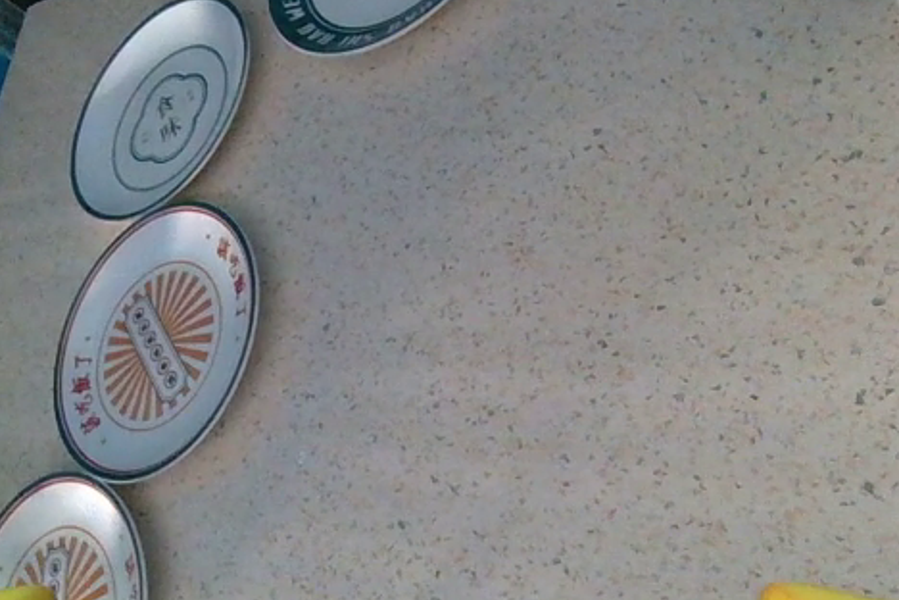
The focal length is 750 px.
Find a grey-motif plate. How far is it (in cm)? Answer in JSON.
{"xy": [168, 91], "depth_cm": 55.1}
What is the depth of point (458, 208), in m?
0.385
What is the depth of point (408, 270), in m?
0.391
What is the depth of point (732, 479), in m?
0.281
